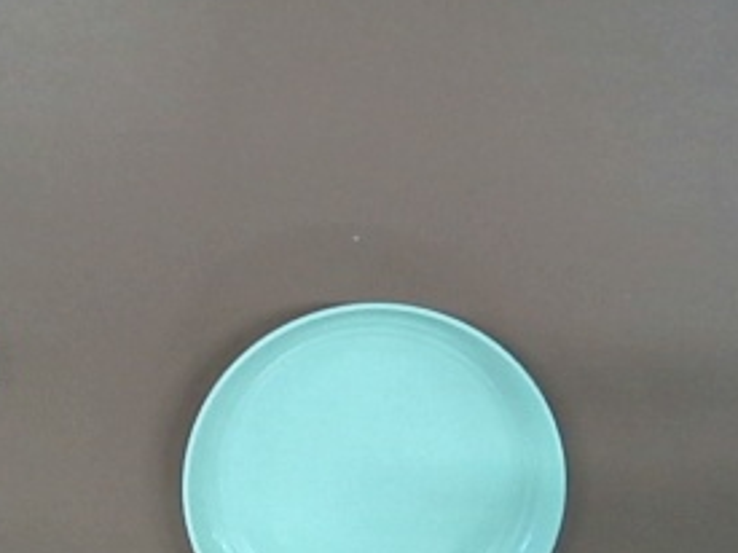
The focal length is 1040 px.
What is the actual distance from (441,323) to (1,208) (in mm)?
235

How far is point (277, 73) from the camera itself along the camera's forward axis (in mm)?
529

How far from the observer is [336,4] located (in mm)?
526

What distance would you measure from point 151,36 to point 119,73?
25mm

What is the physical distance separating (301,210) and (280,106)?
5.5cm

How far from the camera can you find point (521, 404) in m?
0.55

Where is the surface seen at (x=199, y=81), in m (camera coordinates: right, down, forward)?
(-0.087, -0.100, 0.526)

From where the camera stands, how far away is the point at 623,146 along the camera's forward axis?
548 millimetres

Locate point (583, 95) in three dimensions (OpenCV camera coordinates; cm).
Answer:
(10.9, -9.3, 54.2)

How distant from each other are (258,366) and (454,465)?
0.12 metres

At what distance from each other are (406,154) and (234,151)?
0.09m

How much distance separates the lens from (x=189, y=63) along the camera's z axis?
0.53 m

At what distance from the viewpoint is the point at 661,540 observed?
1.903ft

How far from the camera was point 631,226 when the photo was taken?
55.4 centimetres

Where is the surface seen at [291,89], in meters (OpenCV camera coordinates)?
(-0.041, -0.096, 0.531)

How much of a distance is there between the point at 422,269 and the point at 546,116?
0.332 ft

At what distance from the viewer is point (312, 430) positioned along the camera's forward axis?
0.55m

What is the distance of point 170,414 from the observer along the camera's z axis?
55.0 centimetres
